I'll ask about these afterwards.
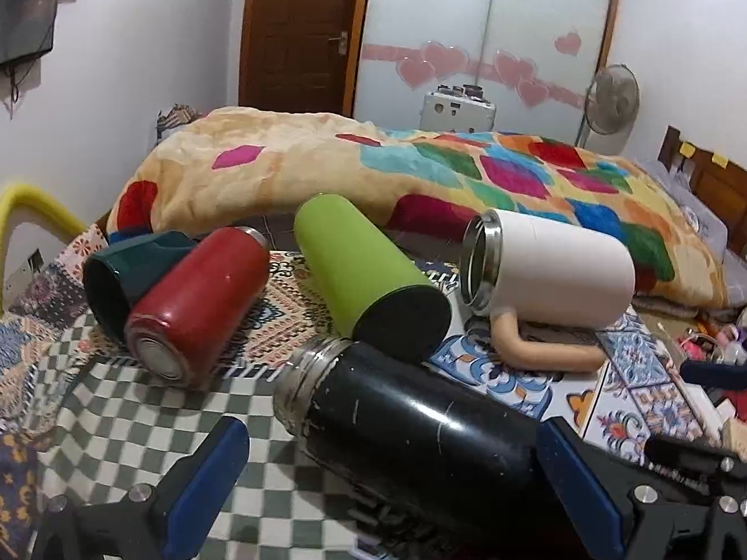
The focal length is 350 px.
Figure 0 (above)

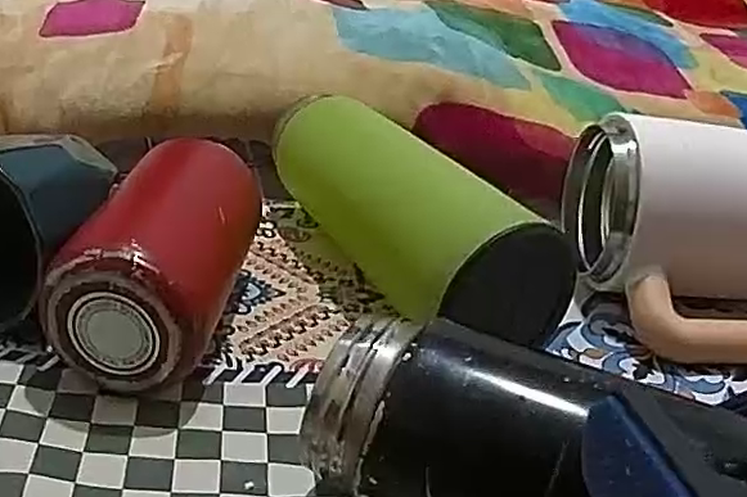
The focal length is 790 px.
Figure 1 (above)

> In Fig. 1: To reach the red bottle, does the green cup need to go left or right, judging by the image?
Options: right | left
left
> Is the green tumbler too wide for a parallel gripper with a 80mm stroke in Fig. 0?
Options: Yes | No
No
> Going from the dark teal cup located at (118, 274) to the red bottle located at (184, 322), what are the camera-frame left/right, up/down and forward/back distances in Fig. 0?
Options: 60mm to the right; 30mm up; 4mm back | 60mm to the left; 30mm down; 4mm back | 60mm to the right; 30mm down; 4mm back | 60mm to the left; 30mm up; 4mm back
60mm to the right; 30mm down; 4mm back
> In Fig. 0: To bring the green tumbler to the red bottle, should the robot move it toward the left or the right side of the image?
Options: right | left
left
